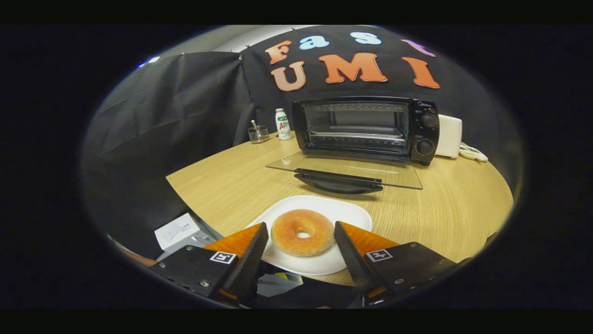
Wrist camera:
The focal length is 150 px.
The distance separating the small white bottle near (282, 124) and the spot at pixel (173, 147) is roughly 71.8 centimeters.
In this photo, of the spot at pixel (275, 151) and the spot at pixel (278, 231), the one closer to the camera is the spot at pixel (278, 231).
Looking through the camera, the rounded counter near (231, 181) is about 37.3 centimeters away.
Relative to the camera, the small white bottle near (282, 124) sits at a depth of 66.5 centimeters.
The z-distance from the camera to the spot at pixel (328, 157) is 41.6 centimeters.
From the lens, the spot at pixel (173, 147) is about 68.9 centimeters away.
